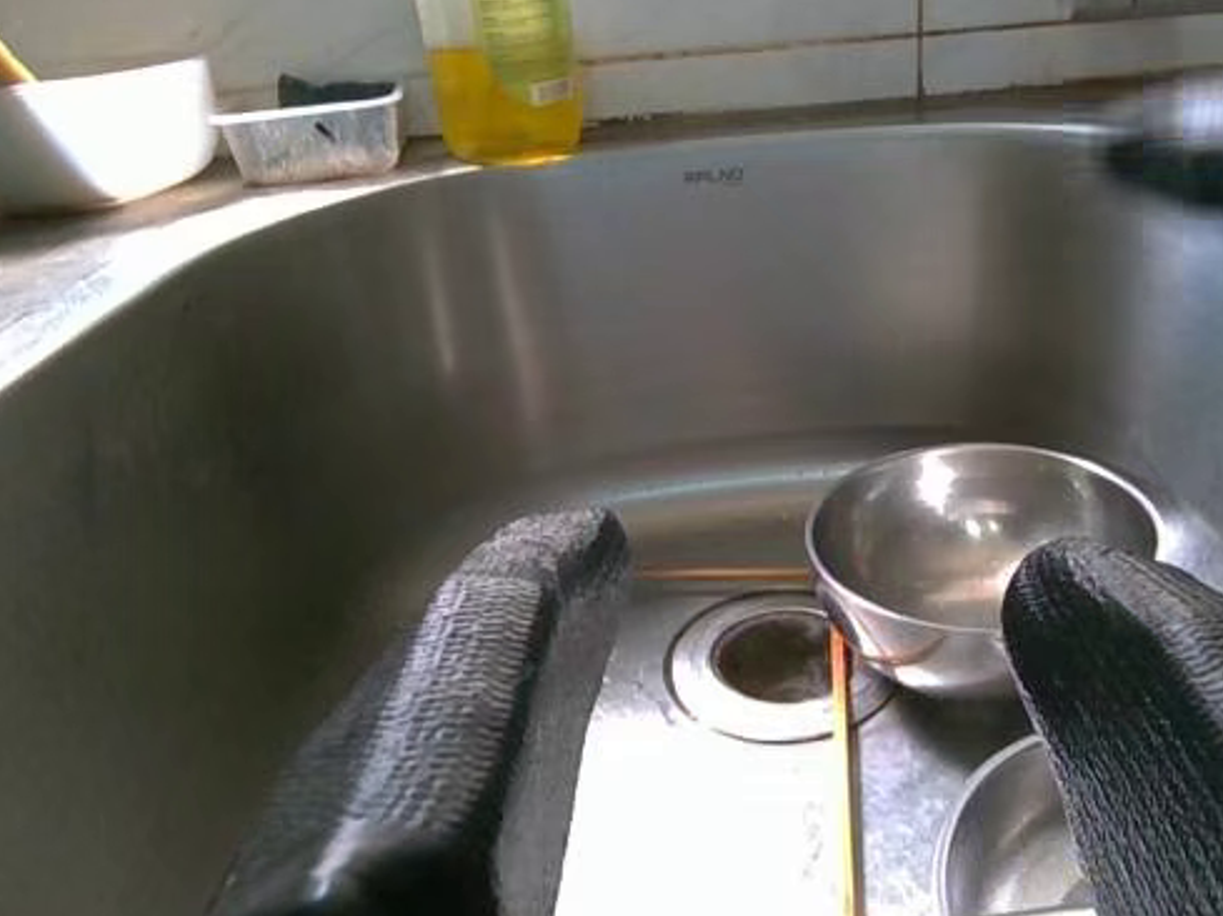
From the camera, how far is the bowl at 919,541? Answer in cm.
approximately 46.2 cm

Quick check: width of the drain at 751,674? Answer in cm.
approximately 7.0 cm

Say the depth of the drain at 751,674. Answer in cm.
approximately 45.3 cm

